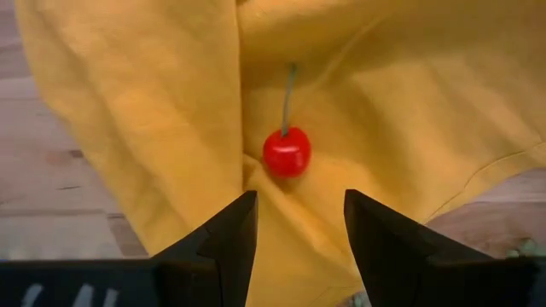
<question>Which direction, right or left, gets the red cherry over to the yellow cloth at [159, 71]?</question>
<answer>left</answer>
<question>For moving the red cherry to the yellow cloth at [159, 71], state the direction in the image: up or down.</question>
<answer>up</answer>
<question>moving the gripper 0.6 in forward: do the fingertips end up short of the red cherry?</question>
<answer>Yes.</answer>
